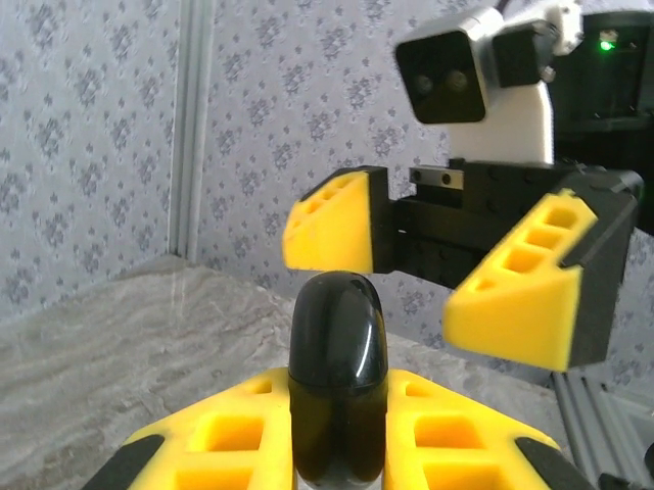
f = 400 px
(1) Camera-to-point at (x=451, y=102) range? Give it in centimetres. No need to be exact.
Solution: 18 cm
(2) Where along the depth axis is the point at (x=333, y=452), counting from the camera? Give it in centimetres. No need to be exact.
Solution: 8 cm
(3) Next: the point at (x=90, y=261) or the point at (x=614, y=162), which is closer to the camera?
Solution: the point at (x=614, y=162)
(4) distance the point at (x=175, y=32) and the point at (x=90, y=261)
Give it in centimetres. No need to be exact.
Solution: 40 cm
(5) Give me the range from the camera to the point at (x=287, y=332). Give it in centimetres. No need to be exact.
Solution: 61 cm
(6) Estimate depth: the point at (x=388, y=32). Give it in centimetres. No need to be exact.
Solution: 60 cm
